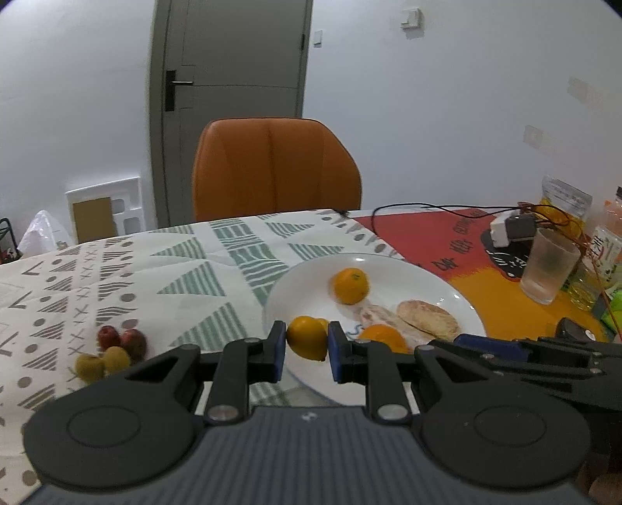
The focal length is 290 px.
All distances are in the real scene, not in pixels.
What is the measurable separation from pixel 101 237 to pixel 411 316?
1.667 meters

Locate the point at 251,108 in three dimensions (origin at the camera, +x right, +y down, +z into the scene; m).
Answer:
(-0.324, -0.861, 1.475)

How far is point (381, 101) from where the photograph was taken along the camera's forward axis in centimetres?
103.4

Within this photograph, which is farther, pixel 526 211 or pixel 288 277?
pixel 526 211

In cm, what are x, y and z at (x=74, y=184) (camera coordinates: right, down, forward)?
(-129.8, -41.7, 117.4)

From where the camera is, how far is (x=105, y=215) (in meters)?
1.303

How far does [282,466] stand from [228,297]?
27.2 centimetres

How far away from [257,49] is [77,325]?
165.1 centimetres

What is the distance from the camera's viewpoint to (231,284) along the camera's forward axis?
322 millimetres

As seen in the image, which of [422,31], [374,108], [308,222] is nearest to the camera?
[308,222]

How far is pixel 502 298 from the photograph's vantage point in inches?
13.96

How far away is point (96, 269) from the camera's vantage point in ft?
1.031

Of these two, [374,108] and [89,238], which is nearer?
[374,108]

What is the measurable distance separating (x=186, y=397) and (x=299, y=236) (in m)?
0.370

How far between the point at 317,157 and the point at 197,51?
3.593ft

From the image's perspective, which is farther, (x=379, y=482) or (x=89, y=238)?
(x=89, y=238)

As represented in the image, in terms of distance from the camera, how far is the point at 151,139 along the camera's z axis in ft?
4.252

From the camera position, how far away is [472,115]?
0.701m

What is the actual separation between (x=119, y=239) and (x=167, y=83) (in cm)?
127.8

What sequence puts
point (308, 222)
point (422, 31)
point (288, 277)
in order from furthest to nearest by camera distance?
point (422, 31) → point (308, 222) → point (288, 277)

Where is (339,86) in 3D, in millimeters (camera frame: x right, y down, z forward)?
(157, -857, 1249)

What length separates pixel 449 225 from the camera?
1.894 ft

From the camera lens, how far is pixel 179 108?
1.288 metres
